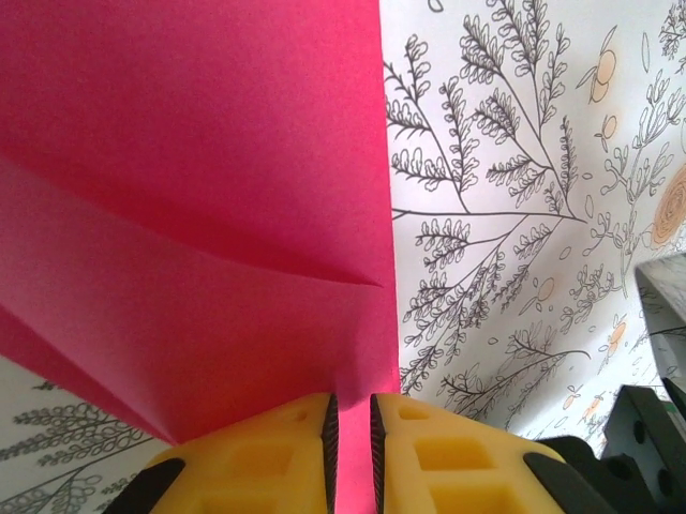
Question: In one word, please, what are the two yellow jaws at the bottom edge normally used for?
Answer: Gripping

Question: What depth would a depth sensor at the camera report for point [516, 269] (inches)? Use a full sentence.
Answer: Measured from the camera, point [516, 269] is 5.0 in away.

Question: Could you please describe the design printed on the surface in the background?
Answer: It has dark line drawings of leafy branches with some small orange shapes on a pale background.

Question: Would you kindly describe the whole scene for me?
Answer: A folded pinkish-red sheet lies over a pale surface decorated with botanical drawings. Two yellow gripper fingers with dark ridged inner faces reach in from the bottom, with the edge of the sheet between them. Part of a grey and black object is visible at the right edge.

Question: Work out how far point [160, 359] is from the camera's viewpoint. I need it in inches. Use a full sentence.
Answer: The image puts point [160, 359] at a depth of 2.7 in.

